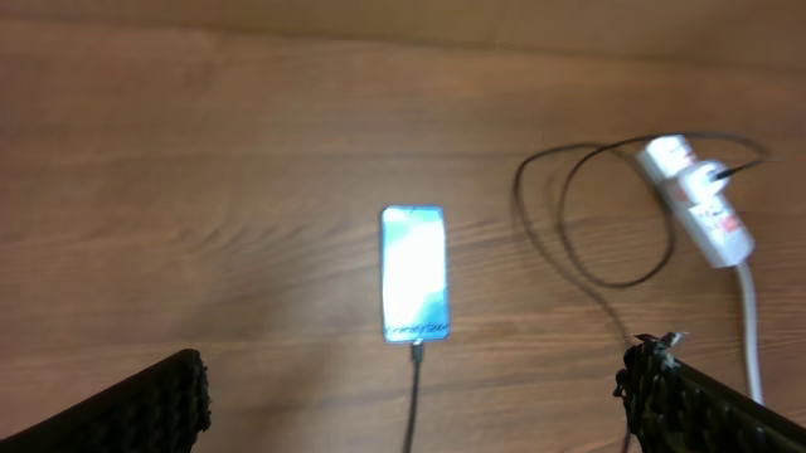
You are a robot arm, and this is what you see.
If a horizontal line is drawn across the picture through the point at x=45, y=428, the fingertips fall above it.
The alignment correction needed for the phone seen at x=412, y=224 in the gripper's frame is 0.01 metres to the right and 0.14 metres down.
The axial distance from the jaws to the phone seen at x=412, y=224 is 0.38 metres.
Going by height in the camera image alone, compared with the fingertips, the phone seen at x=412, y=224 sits higher.
